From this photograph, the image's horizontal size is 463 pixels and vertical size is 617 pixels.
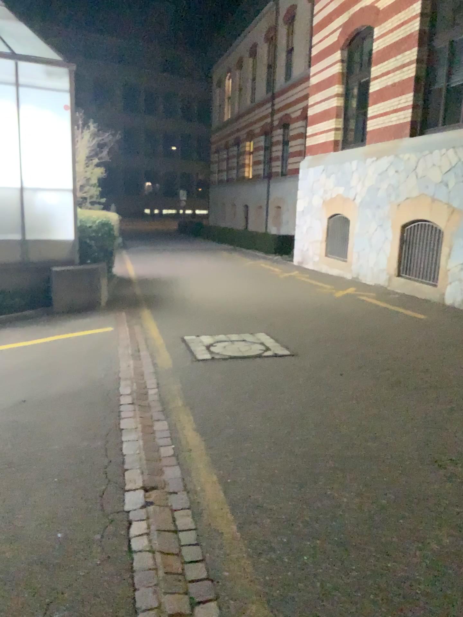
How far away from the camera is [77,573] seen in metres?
2.15

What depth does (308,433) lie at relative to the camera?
3549 mm

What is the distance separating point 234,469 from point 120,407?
1.20 meters

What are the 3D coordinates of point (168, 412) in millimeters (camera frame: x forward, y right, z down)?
(3891, -467, 835)

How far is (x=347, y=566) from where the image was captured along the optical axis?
2221mm

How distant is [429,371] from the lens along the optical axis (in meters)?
4.85

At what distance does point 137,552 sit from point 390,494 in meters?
1.38

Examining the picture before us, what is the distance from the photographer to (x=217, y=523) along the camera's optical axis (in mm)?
2525

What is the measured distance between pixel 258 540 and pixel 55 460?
54.6 inches

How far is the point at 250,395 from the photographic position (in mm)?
4262

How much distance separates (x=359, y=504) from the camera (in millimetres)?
2693

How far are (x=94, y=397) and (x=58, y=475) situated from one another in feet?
3.83

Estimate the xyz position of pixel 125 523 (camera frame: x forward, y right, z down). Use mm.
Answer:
(2488, -508, 1070)

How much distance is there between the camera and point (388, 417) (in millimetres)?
3826

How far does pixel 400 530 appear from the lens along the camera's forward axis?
8.11 ft

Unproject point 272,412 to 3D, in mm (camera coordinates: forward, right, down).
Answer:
(3918, 319, 841)

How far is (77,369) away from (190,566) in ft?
9.50
